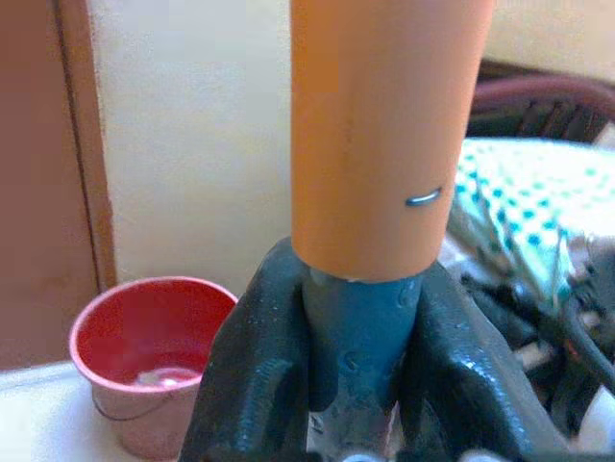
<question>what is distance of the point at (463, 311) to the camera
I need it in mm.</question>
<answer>66</answer>
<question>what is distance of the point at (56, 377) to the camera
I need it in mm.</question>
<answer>807</answer>
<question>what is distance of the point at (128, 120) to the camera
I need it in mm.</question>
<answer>610</answer>
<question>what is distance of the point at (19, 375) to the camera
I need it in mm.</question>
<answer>796</answer>
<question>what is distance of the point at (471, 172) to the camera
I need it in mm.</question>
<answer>620</answer>
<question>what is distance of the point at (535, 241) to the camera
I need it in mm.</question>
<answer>504</answer>
